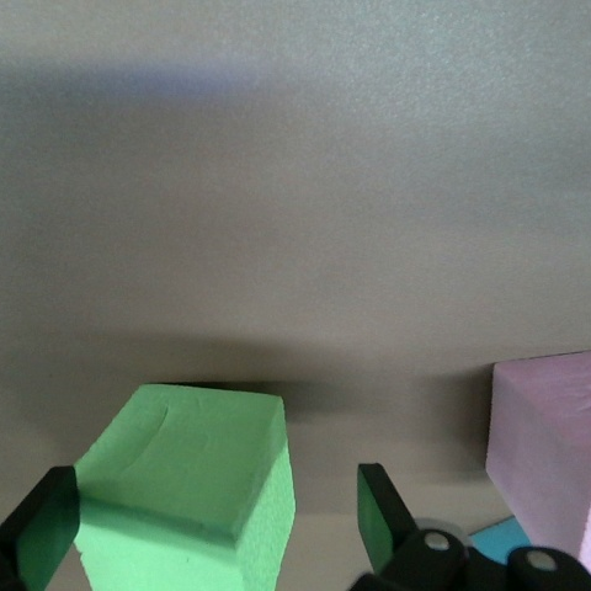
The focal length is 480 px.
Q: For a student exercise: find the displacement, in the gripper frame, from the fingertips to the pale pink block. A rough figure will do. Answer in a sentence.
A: Your fingertips get to the pale pink block if you move the hand 11 cm to the right, 1 cm up and 1 cm back.
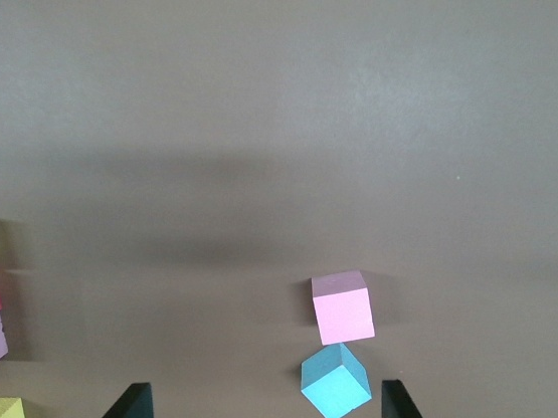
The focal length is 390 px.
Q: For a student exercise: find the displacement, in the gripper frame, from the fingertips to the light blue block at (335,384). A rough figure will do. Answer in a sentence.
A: Your fingertips get to the light blue block at (335,384) if you move the hand 6 cm to the right, 14 cm down and 28 cm forward.
